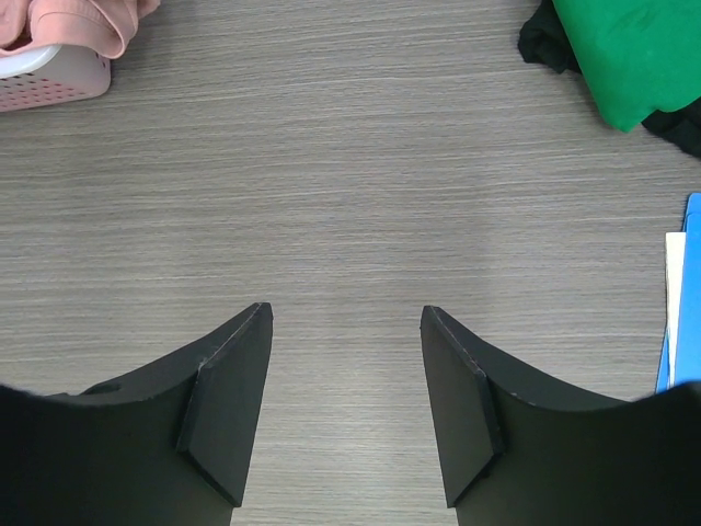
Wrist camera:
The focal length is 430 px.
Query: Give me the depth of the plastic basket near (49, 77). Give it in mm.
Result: 320 millimeters
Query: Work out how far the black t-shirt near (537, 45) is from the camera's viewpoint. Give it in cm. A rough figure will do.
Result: 34 centimeters
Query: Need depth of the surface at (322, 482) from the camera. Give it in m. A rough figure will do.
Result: 0.33 meters
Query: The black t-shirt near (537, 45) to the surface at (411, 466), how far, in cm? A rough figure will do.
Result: 35 centimeters
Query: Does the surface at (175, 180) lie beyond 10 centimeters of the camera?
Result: Yes
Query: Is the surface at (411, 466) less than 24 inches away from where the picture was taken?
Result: Yes
